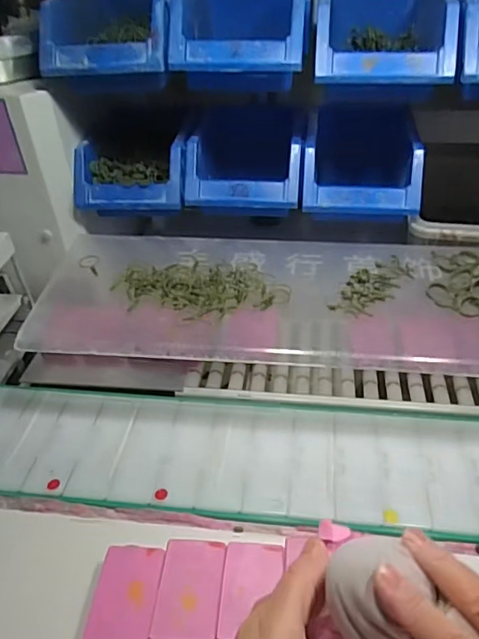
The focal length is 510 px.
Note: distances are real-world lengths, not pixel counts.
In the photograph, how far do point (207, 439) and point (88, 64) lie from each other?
369 mm

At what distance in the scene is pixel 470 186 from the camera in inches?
26.90

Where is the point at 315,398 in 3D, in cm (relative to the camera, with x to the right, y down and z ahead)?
(7.7, 8.0, 51.2)

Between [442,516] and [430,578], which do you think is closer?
[430,578]

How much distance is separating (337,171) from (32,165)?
1.186 ft

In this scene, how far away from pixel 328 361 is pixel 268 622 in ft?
1.088

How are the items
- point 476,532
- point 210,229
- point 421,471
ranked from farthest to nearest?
point 210,229 → point 421,471 → point 476,532

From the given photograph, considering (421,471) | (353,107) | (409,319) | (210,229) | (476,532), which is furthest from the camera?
(210,229)

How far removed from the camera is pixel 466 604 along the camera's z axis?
22.6cm

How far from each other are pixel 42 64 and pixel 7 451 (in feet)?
1.197

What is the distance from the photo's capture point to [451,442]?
1.495 feet

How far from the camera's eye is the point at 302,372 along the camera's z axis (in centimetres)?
54.3

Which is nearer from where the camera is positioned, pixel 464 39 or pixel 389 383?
pixel 464 39

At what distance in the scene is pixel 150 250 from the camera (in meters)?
0.539

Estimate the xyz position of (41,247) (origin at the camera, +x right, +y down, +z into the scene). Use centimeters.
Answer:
(-23.1, -8.4, 60.3)

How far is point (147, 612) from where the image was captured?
0.347m

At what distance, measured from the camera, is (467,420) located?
0.474 m

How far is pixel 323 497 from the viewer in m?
0.418

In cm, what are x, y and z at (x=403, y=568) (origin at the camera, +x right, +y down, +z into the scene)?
(8.1, 12.4, 24.8)

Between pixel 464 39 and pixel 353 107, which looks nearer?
pixel 464 39

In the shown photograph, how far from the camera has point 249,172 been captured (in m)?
0.700

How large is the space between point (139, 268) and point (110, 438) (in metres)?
0.168

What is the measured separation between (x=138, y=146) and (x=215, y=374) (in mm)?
298
